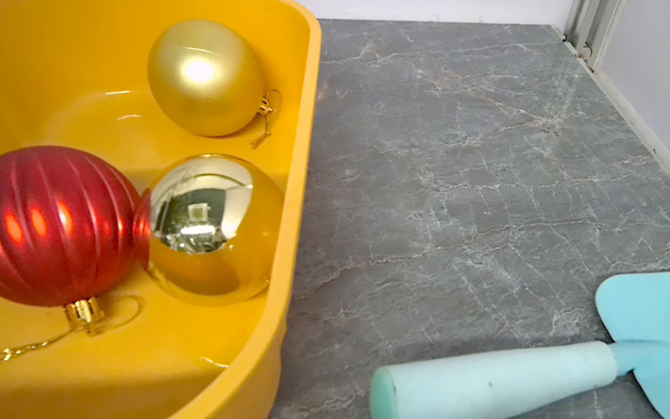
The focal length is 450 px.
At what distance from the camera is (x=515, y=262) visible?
0.725 ft

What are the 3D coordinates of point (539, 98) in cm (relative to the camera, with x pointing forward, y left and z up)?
(32.7, -15.9, 8.0)

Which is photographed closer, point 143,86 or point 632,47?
point 143,86

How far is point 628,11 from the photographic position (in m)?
0.374

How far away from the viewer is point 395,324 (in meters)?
0.202

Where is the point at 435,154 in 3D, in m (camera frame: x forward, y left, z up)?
(0.281, -0.066, 0.032)

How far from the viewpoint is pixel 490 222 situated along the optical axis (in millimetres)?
241

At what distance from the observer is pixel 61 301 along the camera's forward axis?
0.197 metres

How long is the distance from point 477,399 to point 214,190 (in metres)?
0.125

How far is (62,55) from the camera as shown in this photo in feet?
0.958

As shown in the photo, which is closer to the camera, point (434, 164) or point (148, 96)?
point (434, 164)

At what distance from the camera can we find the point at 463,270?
220mm

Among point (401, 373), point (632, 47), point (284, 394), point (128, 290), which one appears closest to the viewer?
point (401, 373)

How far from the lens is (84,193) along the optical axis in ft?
0.632

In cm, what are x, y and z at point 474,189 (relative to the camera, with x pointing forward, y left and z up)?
(26.0, -8.6, 1.2)

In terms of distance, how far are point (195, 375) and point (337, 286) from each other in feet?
0.222

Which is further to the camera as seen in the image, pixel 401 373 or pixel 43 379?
pixel 43 379

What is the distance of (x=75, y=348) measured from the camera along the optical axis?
0.676 ft

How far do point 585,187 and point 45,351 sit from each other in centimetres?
28.2

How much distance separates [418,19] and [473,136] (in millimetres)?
176

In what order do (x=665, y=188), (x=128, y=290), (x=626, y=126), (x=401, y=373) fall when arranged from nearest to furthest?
(x=401, y=373)
(x=128, y=290)
(x=665, y=188)
(x=626, y=126)

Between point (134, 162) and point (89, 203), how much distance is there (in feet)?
0.303

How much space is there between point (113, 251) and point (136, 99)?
14.4 centimetres
